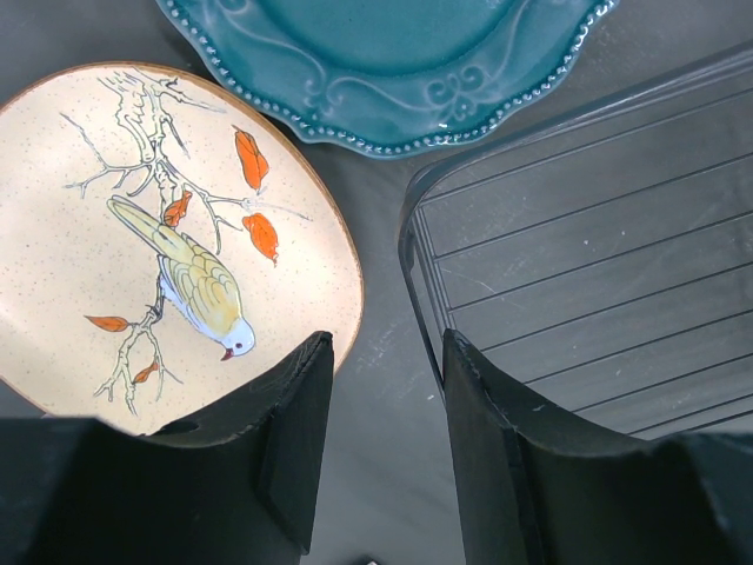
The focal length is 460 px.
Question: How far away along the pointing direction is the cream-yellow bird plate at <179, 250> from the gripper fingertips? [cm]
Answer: 8.4 cm

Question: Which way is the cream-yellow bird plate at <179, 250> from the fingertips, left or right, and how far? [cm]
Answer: Left 10.7 cm

